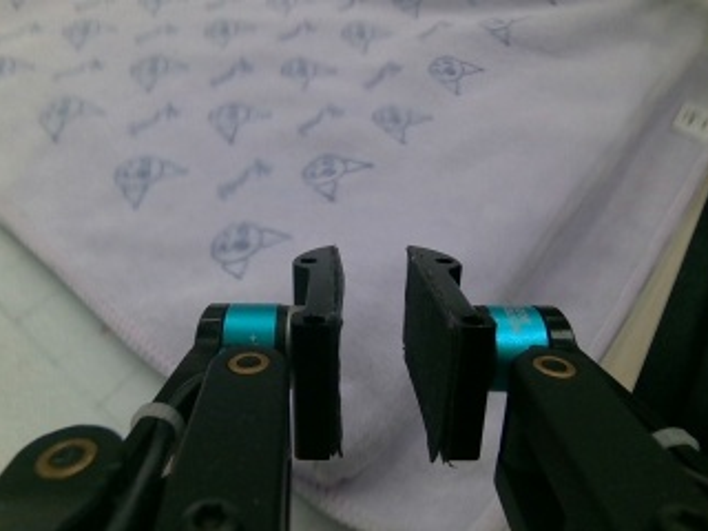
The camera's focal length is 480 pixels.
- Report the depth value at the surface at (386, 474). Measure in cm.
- 14.3 cm
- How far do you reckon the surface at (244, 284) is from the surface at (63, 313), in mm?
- 65 mm
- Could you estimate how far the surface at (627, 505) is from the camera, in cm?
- 5.0 cm
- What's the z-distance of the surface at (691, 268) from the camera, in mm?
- 321 mm
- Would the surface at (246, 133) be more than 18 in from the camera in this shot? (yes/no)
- No
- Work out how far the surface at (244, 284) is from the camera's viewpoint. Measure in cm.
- 17.5 cm
